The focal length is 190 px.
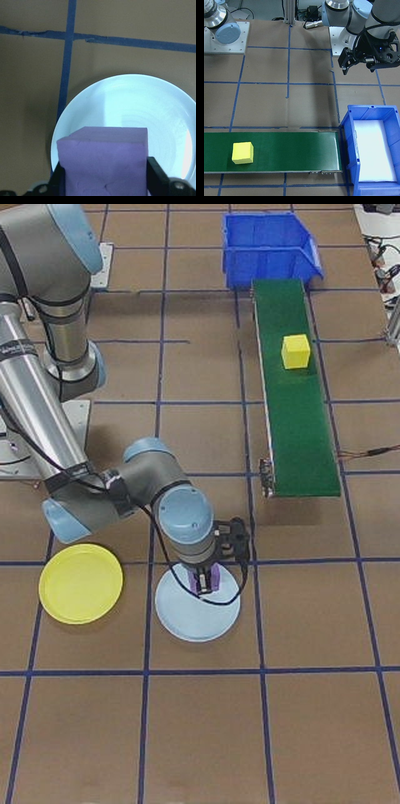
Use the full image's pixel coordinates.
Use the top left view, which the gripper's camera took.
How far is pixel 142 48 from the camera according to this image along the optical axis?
238 millimetres

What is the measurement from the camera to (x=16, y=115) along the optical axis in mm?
245

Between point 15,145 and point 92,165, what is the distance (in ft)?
0.50

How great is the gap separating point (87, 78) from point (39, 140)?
0.333 ft

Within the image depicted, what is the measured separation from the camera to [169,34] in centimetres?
23.6

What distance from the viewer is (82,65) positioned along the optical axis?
0.24m

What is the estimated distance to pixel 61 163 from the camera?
13.9 centimetres

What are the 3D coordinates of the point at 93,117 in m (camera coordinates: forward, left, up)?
(0.240, 0.006, -0.024)

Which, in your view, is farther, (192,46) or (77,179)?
(192,46)

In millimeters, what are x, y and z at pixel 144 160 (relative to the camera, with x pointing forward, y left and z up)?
(132, -32, -43)

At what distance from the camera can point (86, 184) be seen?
0.14m

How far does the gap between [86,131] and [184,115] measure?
0.437 ft

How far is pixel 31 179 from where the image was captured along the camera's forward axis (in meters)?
0.25

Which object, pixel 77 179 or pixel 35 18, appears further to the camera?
pixel 35 18

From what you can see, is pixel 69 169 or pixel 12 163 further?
pixel 12 163

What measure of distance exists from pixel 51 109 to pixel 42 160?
6.9 cm

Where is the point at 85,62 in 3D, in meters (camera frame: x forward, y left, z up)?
(0.240, 0.016, 0.046)

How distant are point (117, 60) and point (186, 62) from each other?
85mm

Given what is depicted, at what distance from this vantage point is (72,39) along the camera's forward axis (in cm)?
24.0

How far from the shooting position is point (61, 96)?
0.797 feet

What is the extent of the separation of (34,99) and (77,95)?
0.193ft
